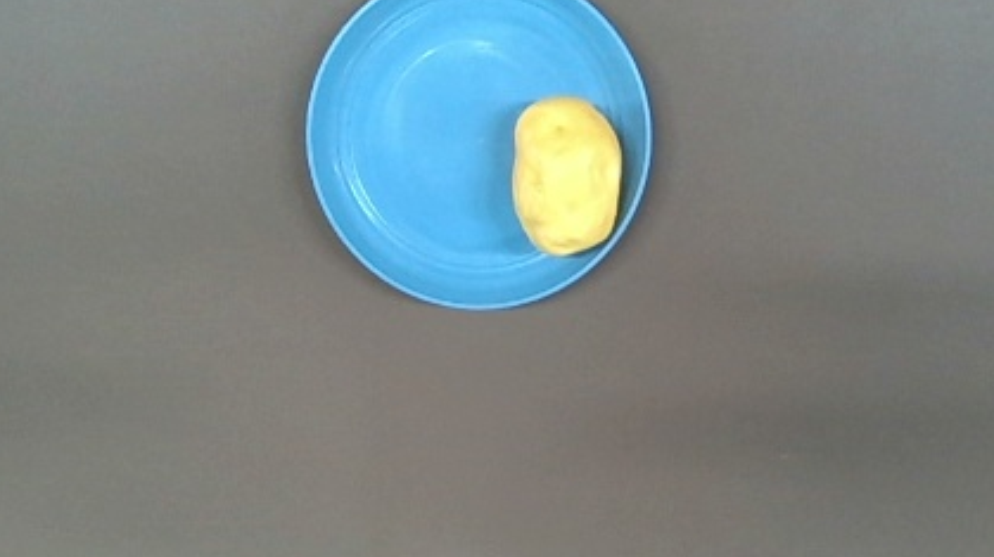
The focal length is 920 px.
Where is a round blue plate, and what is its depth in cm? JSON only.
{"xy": [432, 72], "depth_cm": 54.4}
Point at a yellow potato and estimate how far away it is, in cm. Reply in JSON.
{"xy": [568, 162], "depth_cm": 50.7}
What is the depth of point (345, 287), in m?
0.580
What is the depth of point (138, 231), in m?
0.571
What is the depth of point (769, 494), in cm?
61.5
